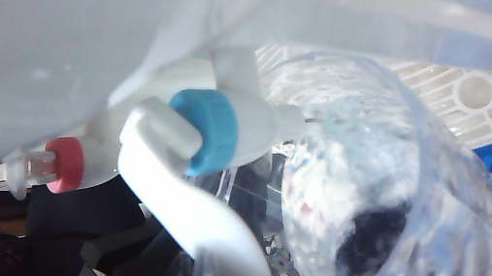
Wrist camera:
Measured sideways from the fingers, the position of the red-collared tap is 2.7 in to the left.
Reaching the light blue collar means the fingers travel 0.1 in to the right, 0.3 in up and 1.3 in forward.
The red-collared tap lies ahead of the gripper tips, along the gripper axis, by 3.5 in.
